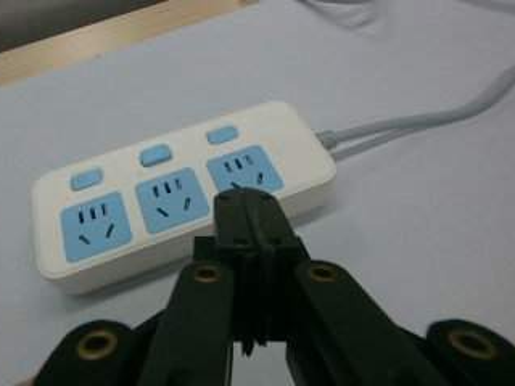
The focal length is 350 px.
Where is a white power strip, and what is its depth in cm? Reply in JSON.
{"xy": [123, 205], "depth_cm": 18.8}
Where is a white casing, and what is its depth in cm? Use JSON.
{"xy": [269, 124], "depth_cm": 21.4}
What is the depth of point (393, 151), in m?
0.234
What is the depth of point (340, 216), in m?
0.209
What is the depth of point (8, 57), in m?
0.375
